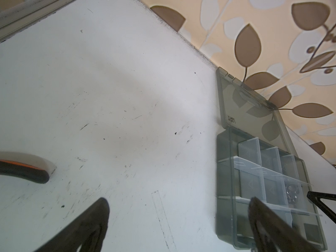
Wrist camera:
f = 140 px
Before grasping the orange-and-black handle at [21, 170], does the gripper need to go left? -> yes
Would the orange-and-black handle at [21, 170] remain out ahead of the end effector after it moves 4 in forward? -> no
